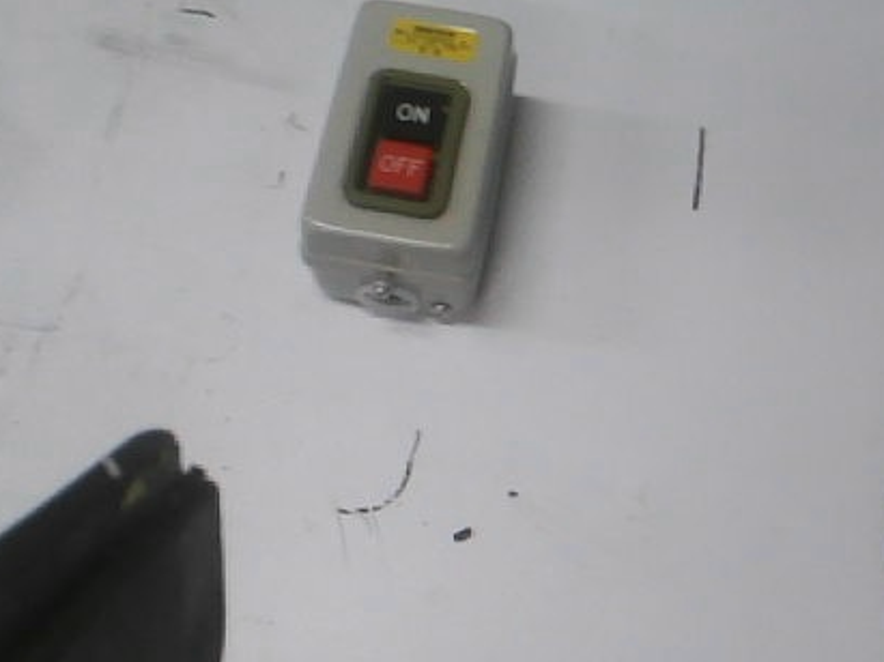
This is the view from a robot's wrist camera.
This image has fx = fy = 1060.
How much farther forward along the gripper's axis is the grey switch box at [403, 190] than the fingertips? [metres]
That'd be 0.211 metres.
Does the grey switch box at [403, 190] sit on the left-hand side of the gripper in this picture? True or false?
true
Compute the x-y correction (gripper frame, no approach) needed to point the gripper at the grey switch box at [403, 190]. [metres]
Move the gripper 0.044 metres left and 0.039 metres down.
